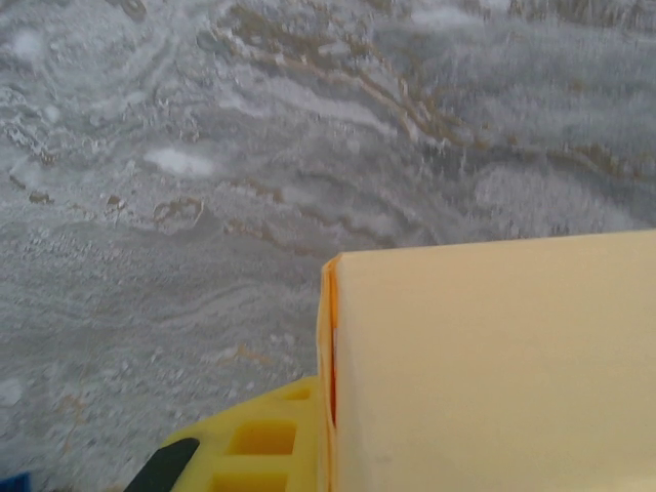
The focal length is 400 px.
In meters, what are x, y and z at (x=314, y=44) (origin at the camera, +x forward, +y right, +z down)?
(0.208, -0.010, -0.105)

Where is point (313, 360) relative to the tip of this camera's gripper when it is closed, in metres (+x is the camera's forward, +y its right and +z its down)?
(0.066, -0.009, 0.010)

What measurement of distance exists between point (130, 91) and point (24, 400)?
0.145 meters

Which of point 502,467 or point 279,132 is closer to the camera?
point 502,467

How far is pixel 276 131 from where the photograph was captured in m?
0.191

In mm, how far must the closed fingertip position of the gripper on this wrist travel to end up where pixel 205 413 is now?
83

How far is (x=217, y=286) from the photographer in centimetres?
16.8

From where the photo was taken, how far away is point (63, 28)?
21.0cm

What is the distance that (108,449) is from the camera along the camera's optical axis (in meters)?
0.149

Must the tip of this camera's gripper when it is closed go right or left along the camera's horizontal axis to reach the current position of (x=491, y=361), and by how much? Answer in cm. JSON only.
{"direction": "right", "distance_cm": 1.9}

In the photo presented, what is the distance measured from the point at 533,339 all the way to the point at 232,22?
22.2 centimetres

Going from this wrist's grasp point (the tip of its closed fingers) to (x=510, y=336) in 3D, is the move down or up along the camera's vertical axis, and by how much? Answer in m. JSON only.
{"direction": "up", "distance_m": 0.023}

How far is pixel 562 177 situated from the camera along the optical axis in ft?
0.605

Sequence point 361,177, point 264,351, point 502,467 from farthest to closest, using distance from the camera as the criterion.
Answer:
1. point 361,177
2. point 264,351
3. point 502,467

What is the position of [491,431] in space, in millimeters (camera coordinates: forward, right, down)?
(46, 18, 21)

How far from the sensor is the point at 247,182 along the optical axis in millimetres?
183

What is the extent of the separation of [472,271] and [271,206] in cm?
13.0

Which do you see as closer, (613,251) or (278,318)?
(613,251)

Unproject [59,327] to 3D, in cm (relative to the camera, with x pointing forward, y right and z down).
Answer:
(16.2, -11.1, 3.3)

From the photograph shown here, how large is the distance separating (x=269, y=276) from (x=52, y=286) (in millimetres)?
91

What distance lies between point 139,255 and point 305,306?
75mm

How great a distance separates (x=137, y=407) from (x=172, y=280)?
0.051 metres

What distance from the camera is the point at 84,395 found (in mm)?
154

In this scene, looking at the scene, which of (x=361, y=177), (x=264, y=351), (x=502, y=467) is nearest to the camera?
(x=502, y=467)

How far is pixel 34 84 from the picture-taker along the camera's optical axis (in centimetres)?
19.9

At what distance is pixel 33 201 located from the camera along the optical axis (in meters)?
0.180
